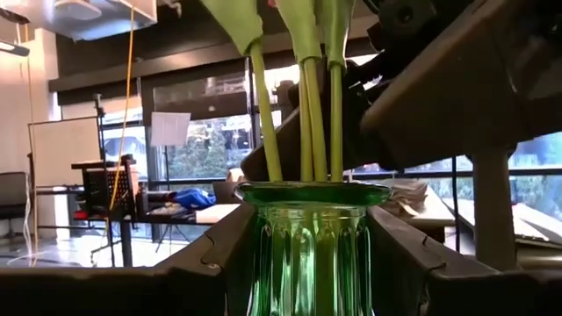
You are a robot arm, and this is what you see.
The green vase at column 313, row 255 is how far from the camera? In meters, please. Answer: 0.080 m
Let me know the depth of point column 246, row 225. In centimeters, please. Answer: 7.8 cm
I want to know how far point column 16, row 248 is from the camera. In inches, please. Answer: 132.1 in
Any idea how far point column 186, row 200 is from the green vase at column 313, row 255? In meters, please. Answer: 2.278 m
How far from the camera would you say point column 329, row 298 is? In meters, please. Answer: 0.079 m
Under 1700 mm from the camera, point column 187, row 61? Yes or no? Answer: No
